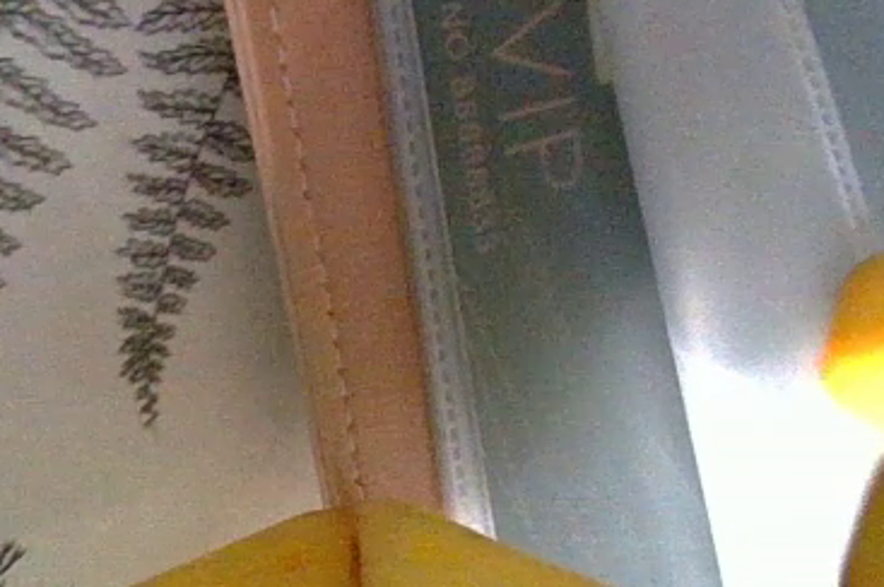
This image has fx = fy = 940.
Query: Give me the side offset to the credit cards at (547, 256), measured from the fingertips.
Result: 2 centimetres to the right
Query: How far must the fingertips go to be at the card holder at (297, 186)?
Result: around 4 centimetres
Query: How much should the hand move up or down, in its own frame, to line up with the credit cards at (547, 256)?
Result: 3 centimetres up
